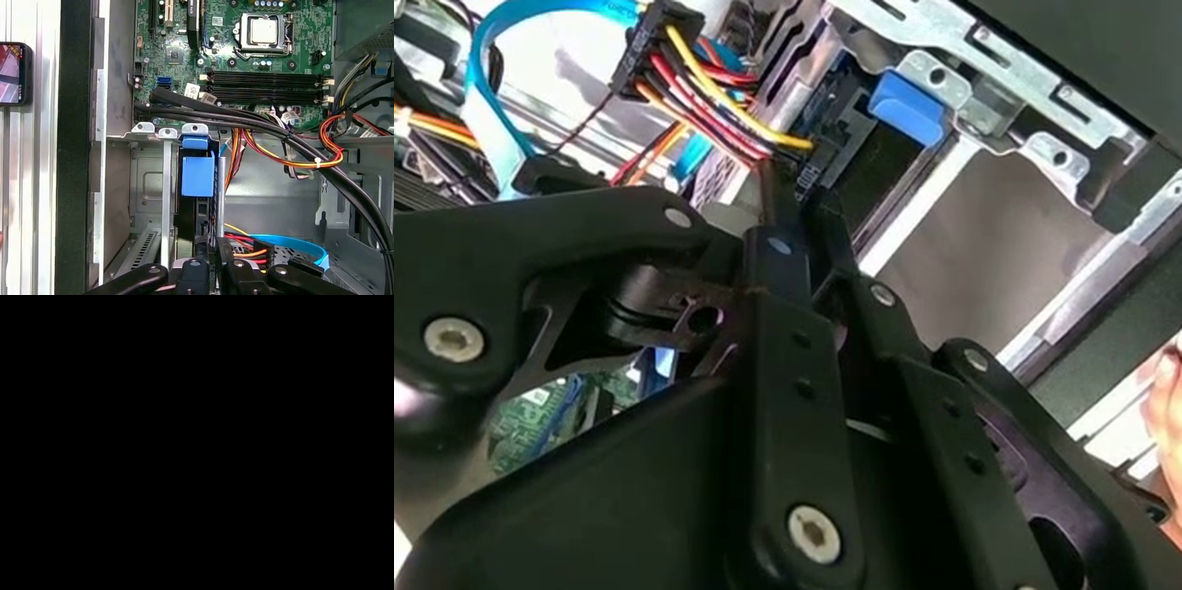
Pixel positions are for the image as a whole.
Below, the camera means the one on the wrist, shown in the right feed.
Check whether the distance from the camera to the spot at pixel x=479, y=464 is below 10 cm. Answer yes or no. yes
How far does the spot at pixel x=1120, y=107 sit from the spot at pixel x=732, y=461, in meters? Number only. 0.109
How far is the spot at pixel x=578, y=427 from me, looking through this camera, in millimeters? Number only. 331
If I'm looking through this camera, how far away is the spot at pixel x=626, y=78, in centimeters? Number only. 14.5
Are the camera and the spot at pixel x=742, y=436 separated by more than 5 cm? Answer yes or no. yes
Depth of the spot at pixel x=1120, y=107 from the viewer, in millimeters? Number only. 135
